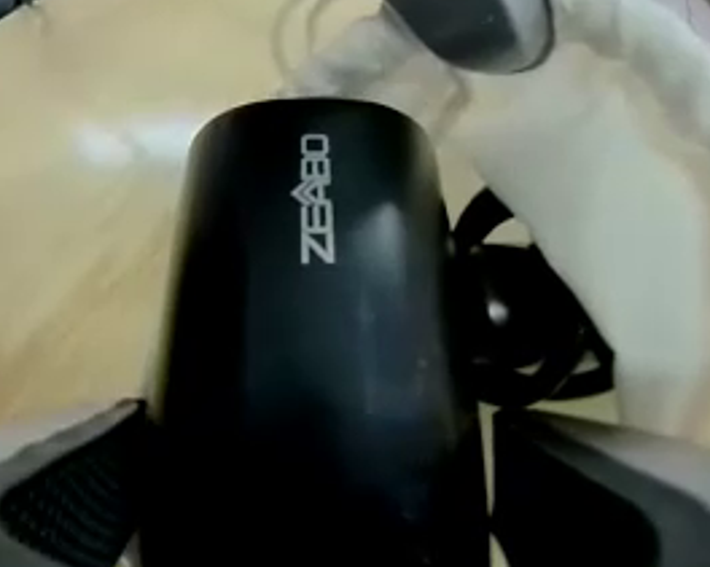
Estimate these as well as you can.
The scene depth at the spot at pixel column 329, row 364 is 9.5 centimetres.
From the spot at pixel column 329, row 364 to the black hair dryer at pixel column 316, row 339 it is 0.6 centimetres.
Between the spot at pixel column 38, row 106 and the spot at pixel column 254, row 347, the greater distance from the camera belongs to the spot at pixel column 38, row 106.
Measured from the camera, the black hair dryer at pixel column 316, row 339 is 9.6 centimetres away.
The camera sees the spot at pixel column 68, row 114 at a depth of 17.8 centimetres.
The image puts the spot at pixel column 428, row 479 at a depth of 10.0 centimetres.
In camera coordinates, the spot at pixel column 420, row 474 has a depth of 10.0 centimetres.
